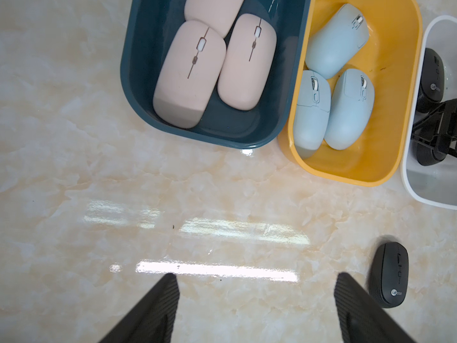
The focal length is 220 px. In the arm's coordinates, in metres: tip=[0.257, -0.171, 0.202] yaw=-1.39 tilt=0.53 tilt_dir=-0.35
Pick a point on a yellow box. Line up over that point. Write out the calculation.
Yellow box: pixel (364, 165)
Spot straight below the gripper: (215, 204)
Gap right in the image ≈ 0.214 m
Gap up in the image ≈ 0.046 m
Image right, in the arm's axes = (cos(yaw), sin(yaw)) = (cos(-1.39), sin(-1.39)) = (0.180, -0.984)
Image up, in the arm's axes = (-sin(yaw), cos(yaw)) = (0.984, 0.180)
Move = gap right * image right + gap up * image up = 0.214 * (0.180, -0.984) + 0.046 * (0.984, 0.180) = (0.084, -0.202) m
Target = tip + move = (0.257, -0.171) + (0.084, -0.202) = (0.341, -0.373) m
Length of the move = sqrt(0.084^2 + (-0.202)^2) = 0.219 m
Lined up already (within 0.02 m)? 0.219 >= 0.02, so no
